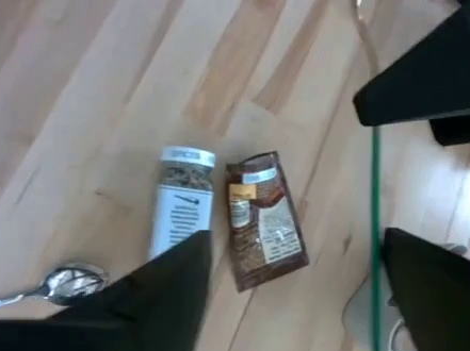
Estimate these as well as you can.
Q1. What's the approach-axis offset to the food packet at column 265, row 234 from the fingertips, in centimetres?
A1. 20.4 centimetres.

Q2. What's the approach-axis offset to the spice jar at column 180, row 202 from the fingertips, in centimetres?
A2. 15.2 centimetres.

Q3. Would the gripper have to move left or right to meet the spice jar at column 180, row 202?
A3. Left.

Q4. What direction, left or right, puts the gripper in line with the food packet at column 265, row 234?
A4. Left.

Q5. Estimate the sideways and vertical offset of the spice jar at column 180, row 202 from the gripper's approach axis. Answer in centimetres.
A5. Left: 8.2 centimetres and down: 4.9 centimetres.

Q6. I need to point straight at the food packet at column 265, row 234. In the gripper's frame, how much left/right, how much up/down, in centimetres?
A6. Left: 1.7 centimetres and down: 10.4 centimetres.

